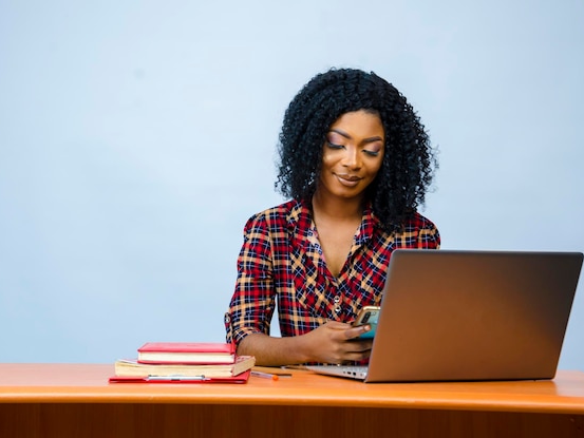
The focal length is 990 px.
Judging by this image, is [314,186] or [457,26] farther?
[457,26]

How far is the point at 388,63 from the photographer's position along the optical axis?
3637 millimetres

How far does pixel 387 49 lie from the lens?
12.0 ft

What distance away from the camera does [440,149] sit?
364 cm

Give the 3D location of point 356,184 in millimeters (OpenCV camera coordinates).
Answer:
(150, -81, 2316)

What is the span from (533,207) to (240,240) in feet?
3.54

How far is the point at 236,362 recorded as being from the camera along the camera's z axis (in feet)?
5.39

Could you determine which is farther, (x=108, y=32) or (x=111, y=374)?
(x=108, y=32)

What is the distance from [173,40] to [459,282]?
2353 millimetres

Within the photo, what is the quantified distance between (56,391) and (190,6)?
8.17 ft

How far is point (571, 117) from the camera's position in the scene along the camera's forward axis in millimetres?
3631

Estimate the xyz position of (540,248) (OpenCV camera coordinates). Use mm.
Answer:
(893, 106, 3579)

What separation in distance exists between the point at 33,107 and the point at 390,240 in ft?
5.71

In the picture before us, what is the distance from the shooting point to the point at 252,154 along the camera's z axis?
3.65m

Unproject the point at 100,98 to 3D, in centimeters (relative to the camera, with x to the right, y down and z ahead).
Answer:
(-70, -44, 365)

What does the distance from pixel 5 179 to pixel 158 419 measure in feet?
6.69

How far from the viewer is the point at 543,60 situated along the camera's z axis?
3.65 metres

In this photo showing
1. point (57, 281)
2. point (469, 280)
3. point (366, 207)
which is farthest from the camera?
point (57, 281)

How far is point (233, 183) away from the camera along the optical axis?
12.0 ft

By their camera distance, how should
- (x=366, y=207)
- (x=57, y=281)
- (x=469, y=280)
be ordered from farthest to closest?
(x=57, y=281)
(x=366, y=207)
(x=469, y=280)

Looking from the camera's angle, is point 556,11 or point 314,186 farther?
point 556,11

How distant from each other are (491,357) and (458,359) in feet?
0.22

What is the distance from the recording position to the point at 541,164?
11.9 ft
